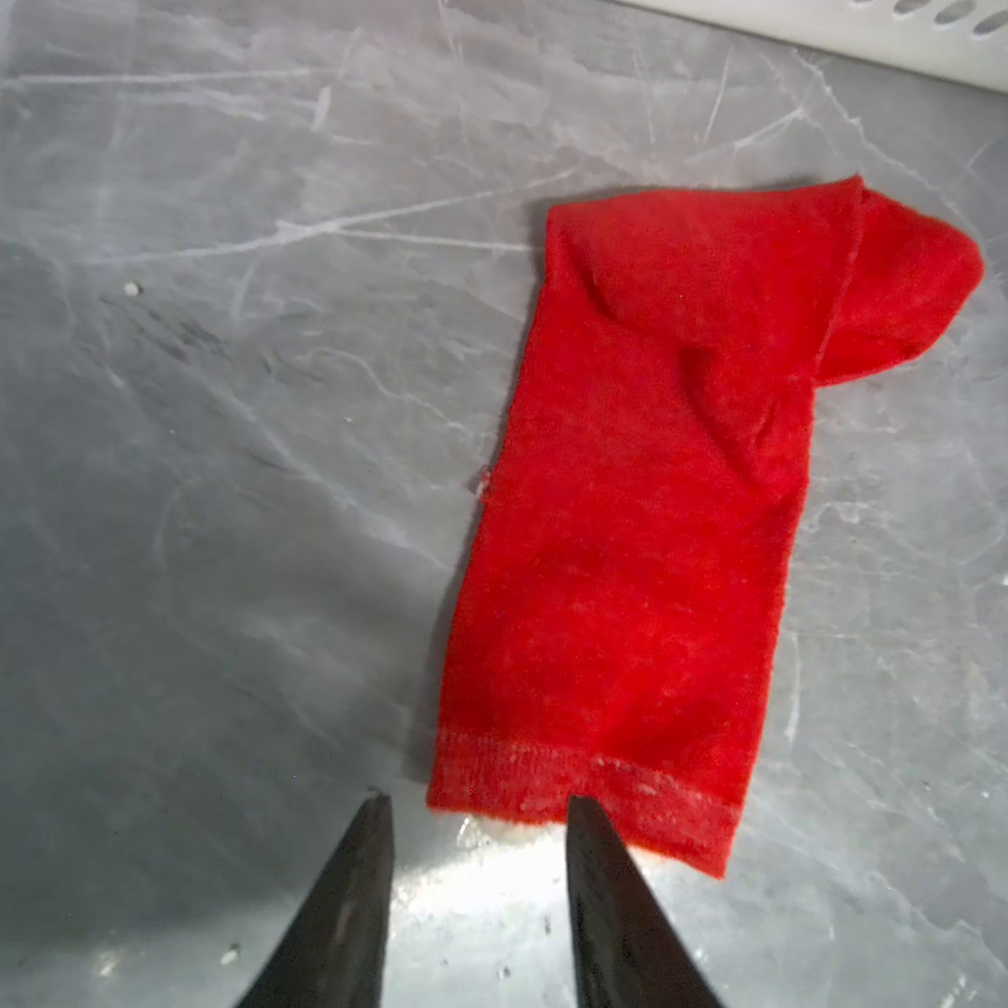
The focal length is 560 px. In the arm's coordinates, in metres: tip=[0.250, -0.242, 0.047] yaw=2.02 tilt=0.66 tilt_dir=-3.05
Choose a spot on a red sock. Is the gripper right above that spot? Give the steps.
Red sock: at (651, 524)
Where the gripper would land: (451, 767)
Offset right in the image ≈ 0.050 m
Offset up in the image ≈ 0.053 m
Image right, in the arm's axes = (cos(yaw), sin(yaw)) = (cos(2.02), sin(2.02)) = (-0.434, 0.901)
Image up, in the arm's axes = (-sin(yaw), cos(yaw)) = (-0.901, -0.434)
Move = offset right · image right + offset up · image up = 0.050 · (-0.434, 0.901) + 0.053 · (-0.901, -0.434) = (-0.069, 0.022) m
Target = tip + move = (0.250, -0.242) + (-0.069, 0.022) = (0.181, -0.220) m
Distance to move = √((-0.069)² + 0.022²) = 0.072 m
Lined up (within 0.02 m)? 0.072 ≥ 0.02, so no
